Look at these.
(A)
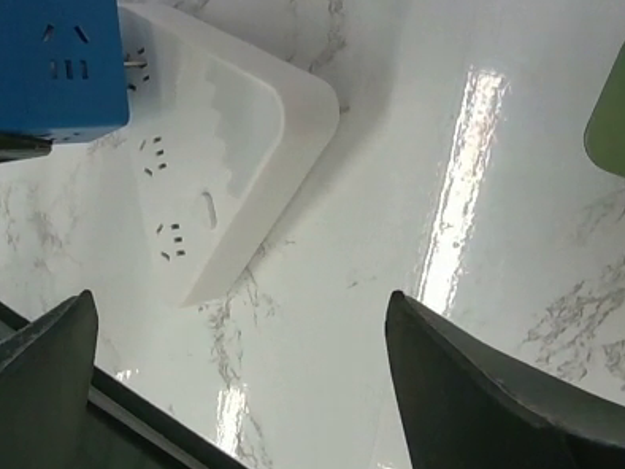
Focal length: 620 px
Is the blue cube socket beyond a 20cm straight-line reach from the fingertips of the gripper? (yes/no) No.
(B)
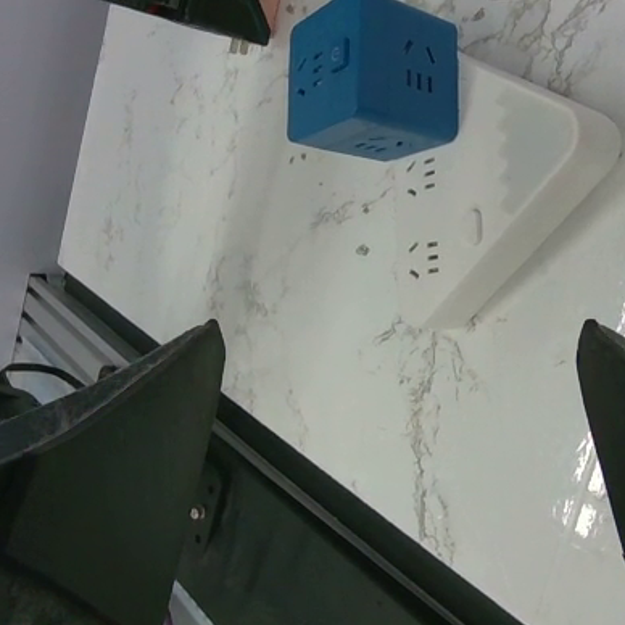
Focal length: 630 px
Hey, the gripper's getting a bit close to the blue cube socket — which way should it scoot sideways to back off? right
